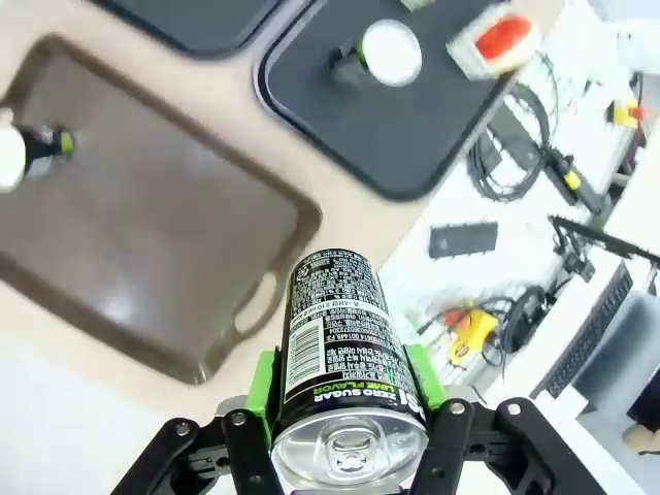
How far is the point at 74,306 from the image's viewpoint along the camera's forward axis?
381 mm

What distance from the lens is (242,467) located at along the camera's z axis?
8.4 cm

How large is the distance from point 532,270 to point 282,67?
71.5 cm

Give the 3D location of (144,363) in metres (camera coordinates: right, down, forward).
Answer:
(-0.229, 0.138, 0.411)

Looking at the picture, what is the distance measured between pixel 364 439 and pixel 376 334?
3.9cm

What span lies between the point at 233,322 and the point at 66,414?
1.061 ft

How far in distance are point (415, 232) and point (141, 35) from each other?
53.2 cm

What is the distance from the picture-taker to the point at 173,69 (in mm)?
333

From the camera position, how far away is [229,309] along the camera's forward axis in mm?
442

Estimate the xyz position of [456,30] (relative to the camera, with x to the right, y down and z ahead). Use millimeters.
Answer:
(159, -280, 395)

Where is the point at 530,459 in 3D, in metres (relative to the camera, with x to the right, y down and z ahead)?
(0.057, 0.059, 0.084)

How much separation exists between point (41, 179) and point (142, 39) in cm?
18.9

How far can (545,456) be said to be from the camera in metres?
0.08

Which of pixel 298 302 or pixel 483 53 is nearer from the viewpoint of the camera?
pixel 298 302

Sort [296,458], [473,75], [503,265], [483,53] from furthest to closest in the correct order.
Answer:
[503,265] > [473,75] > [483,53] > [296,458]

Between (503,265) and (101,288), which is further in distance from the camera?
(503,265)

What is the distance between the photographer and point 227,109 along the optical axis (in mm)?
365

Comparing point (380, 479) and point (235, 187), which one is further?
point (235, 187)

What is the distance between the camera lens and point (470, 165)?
632 millimetres

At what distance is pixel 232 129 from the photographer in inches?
14.76

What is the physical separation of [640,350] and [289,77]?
108.9cm

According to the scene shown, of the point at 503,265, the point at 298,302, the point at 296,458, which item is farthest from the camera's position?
the point at 503,265

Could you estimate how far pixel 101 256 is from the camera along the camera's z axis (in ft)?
1.23
